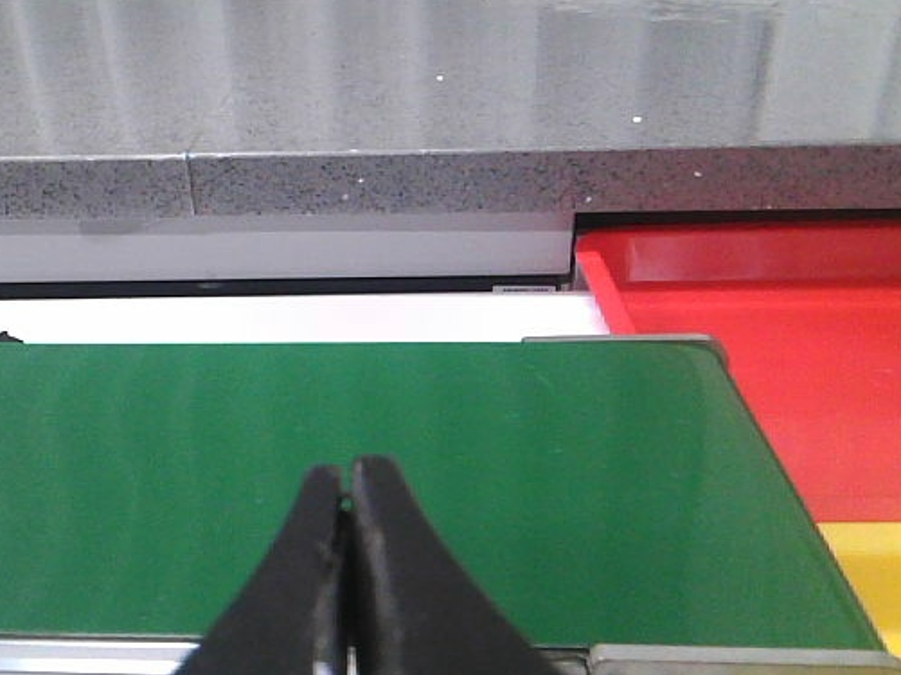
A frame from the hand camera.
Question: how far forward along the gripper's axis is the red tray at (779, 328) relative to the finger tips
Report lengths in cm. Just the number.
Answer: 35.8

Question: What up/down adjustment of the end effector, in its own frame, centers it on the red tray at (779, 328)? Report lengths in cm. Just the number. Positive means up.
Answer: -12.3

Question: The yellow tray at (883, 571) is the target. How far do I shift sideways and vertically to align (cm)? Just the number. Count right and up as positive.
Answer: (18.0, -12.6)

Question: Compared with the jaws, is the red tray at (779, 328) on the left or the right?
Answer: right

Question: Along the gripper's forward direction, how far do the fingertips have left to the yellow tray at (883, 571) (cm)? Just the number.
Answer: 15.5

